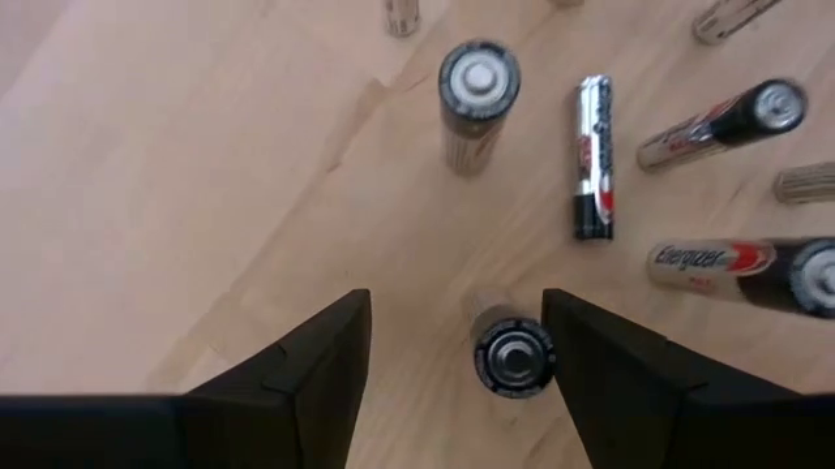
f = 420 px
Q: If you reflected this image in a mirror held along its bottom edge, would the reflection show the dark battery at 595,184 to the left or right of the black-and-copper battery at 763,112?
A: left
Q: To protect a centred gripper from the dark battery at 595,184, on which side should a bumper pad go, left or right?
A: right
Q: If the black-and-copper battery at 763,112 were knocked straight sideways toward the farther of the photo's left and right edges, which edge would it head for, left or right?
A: left
